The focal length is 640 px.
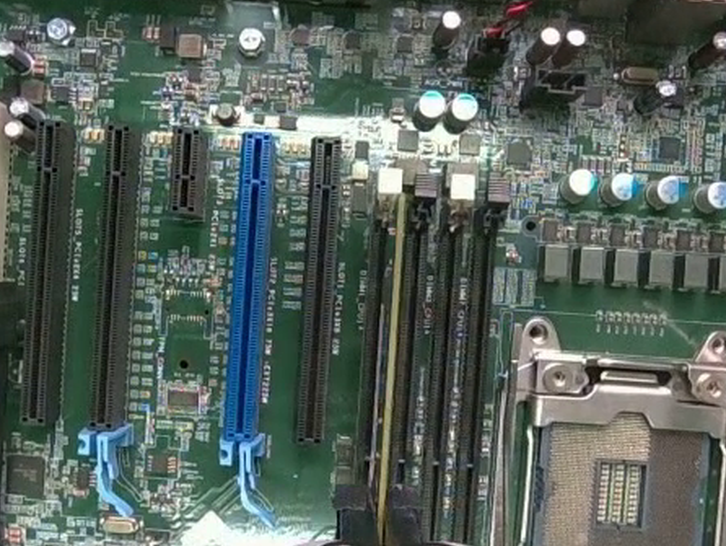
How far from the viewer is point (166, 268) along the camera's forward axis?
195mm

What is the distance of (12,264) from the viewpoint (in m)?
0.194

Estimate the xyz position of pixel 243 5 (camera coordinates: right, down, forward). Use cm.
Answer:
(-3.7, -8.2, 20.0)

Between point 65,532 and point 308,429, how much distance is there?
83 mm

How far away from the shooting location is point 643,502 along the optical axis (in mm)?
194

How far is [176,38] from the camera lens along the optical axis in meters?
0.198

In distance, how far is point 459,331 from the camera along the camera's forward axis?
7.68 inches

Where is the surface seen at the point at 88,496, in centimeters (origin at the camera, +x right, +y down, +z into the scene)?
(-8.5, 6.9, 19.1)

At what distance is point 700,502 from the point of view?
0.196 m

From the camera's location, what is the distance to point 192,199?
0.613ft

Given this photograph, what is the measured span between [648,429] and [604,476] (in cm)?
2.0

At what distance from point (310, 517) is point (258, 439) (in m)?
0.030

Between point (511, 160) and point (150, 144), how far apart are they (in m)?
0.111

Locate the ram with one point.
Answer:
(389, 398)

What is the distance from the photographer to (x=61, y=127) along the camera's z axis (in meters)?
0.189
